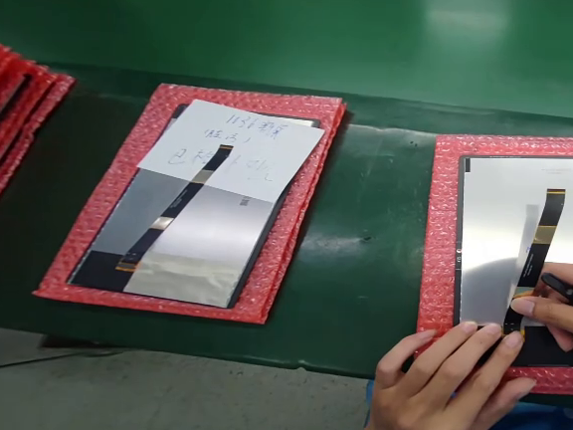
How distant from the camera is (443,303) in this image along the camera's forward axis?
0.769ft

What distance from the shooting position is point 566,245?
18.9 cm

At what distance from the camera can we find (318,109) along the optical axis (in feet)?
1.17

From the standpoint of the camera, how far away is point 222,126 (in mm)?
400

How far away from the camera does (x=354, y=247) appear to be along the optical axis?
302 mm

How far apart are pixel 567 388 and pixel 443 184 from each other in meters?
0.24

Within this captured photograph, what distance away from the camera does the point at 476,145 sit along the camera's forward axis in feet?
0.85

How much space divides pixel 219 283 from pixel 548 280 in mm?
275

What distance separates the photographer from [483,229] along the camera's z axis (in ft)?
0.76

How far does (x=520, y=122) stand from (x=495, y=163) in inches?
3.10

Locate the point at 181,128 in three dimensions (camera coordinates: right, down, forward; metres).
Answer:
(-0.089, -0.114, 0.425)

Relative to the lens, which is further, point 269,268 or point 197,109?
point 197,109

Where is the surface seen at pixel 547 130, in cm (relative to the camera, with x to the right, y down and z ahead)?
(22.7, -11.8, 24.0)

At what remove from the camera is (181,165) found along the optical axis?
1.339 ft

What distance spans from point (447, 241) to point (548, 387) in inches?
6.78

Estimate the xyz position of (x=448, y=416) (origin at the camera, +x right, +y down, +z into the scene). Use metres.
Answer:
(0.088, 0.175, 0.182)

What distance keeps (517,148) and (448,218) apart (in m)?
0.11

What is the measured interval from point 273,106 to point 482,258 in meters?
0.29

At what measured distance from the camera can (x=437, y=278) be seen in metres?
0.24
